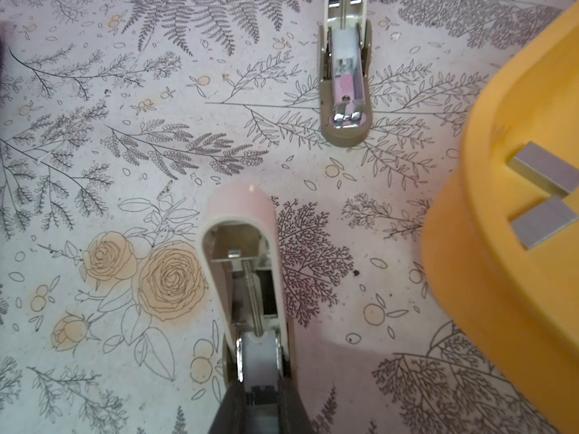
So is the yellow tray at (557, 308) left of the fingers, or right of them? Right
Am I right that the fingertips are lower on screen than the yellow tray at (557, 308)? Yes
